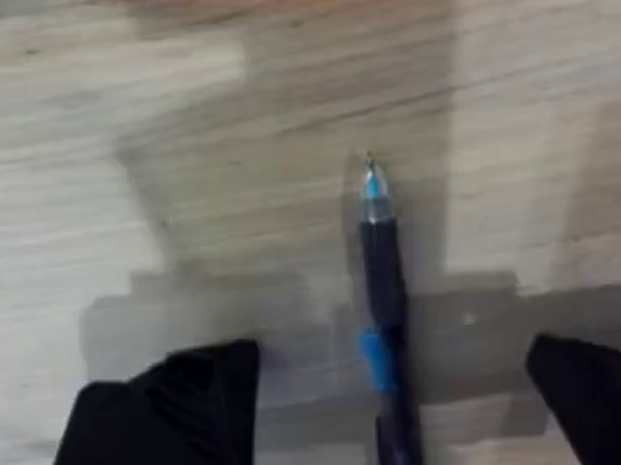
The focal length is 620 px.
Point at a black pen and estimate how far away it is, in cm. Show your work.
Pixel: (385, 286)
Endpoints: (364, 347), (406, 343)
Span in pixels = sqrt((406 - 364)**2 + (347 - 343)**2) = 42 px
Real span ~ 1.4 cm
Depth = focal length * real span / span in pixels = 620 * 1.4 / 42 = 20.7 cm
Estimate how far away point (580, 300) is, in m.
0.209
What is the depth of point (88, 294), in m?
0.192
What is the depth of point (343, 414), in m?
0.219
